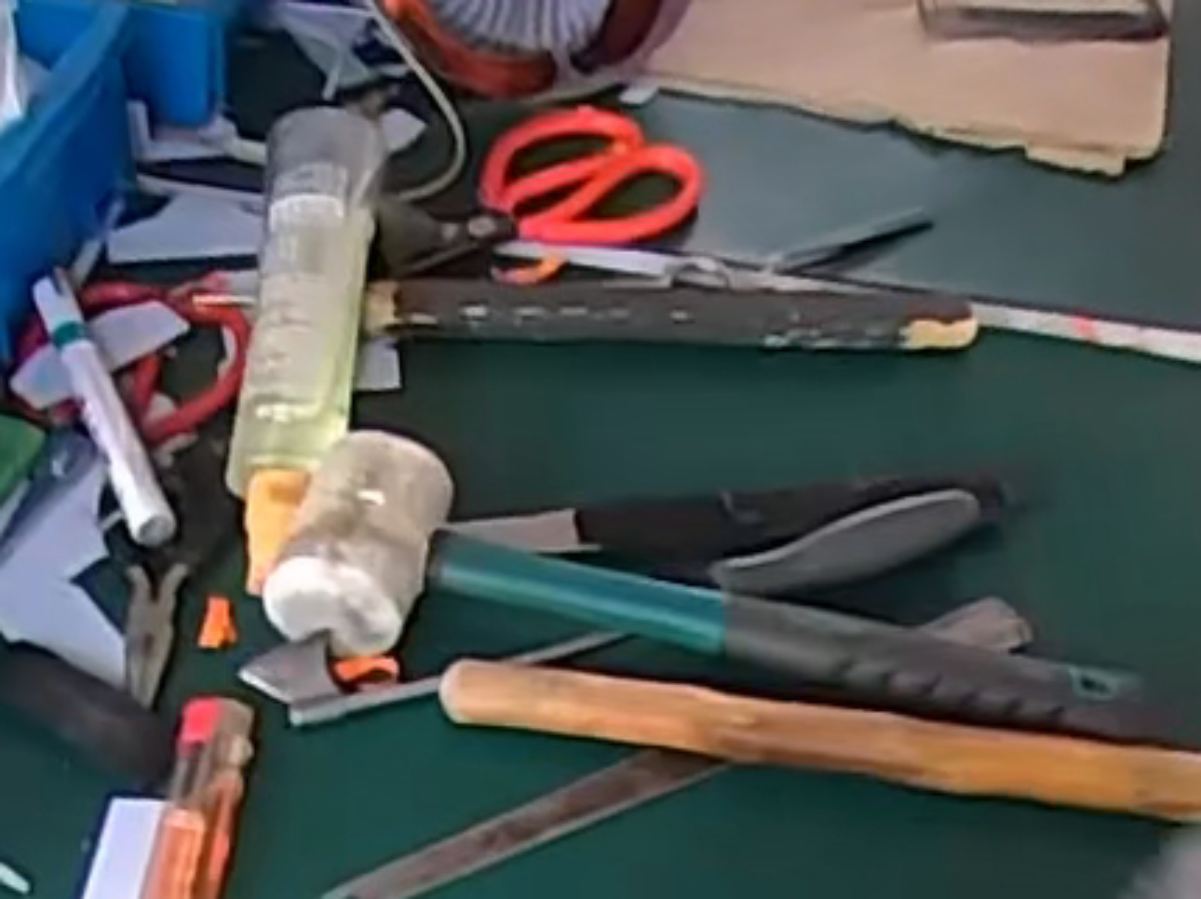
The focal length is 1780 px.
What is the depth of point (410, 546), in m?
0.558
